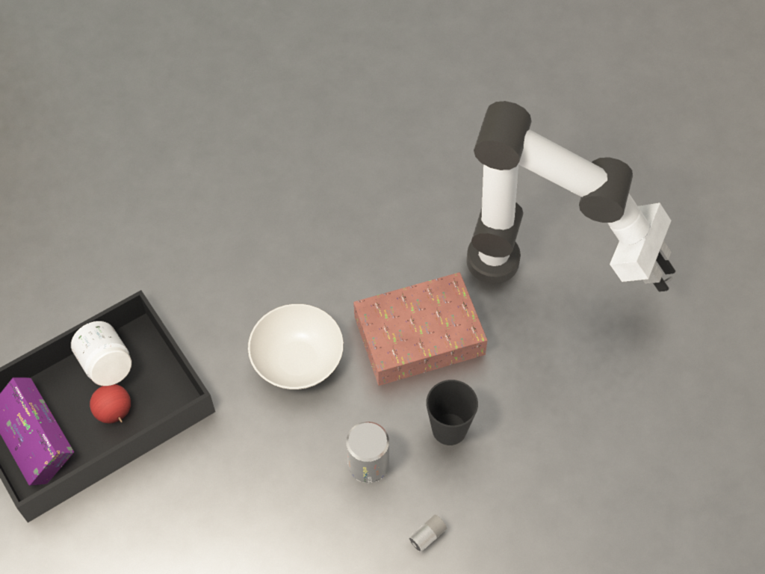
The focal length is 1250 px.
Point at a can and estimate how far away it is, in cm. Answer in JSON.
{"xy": [367, 451], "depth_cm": 213.3}
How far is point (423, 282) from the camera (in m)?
2.426
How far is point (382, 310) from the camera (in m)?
2.326
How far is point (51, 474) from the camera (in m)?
2.205
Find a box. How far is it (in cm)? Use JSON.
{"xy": [31, 432], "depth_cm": 219.3}
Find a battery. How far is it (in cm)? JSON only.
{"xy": [427, 533], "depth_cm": 214.1}
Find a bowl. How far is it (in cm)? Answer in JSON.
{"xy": [295, 346], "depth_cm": 235.4}
